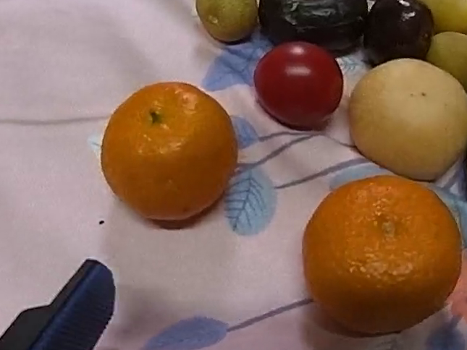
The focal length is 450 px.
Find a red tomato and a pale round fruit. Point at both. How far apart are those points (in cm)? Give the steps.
Red tomato: at (295, 75), depth ≈ 15.3 cm
Pale round fruit: at (412, 118), depth ≈ 14.3 cm
Difference across the image ≈ 4.1 cm
Depth difference = 15.3 − 14.3 = 1.0 cm
Straight-line distance = √(difference across the image² + depth difference²) = √(4.1² + 1.0²) = 4.2 cm
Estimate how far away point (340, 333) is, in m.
0.124
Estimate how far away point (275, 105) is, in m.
0.156
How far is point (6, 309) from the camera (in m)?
0.120
